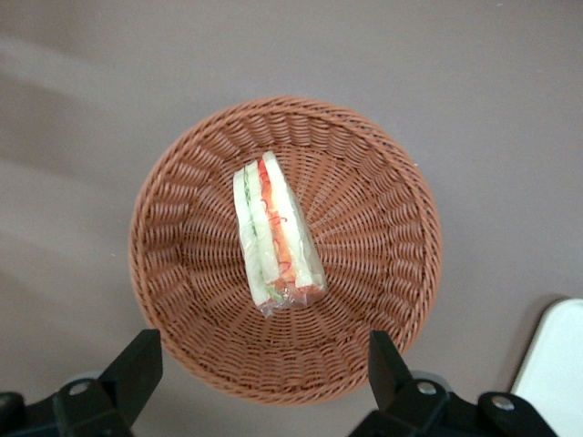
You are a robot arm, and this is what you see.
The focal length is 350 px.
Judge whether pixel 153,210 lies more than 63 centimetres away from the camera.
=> no
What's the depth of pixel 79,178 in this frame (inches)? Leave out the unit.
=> 15.0
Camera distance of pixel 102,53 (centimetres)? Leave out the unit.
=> 36.8
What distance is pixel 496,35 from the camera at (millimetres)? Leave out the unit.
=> 362
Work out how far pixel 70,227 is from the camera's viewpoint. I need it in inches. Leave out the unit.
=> 15.1
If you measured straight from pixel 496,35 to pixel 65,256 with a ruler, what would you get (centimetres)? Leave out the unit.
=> 51.7
